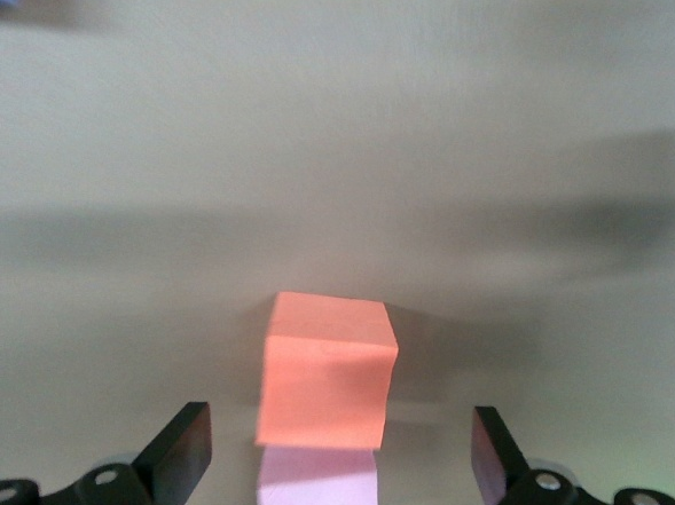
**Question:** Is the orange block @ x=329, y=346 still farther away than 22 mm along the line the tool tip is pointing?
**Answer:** Yep

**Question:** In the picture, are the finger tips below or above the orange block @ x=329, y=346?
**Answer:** Below

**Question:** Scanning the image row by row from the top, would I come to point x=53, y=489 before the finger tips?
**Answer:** Nope

